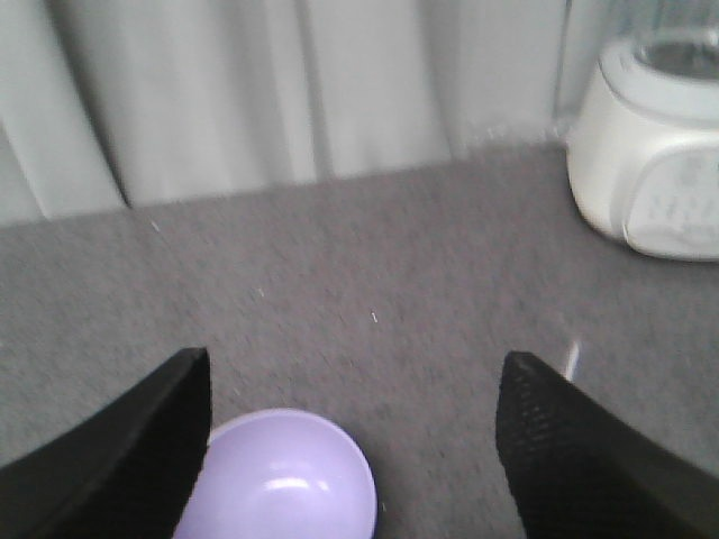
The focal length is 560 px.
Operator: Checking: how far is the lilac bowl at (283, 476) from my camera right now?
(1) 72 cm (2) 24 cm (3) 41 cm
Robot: (3) 41 cm
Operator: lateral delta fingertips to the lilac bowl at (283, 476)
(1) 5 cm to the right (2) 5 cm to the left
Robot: (2) 5 cm to the left
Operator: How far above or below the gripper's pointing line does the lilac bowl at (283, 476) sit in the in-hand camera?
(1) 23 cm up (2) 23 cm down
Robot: (2) 23 cm down
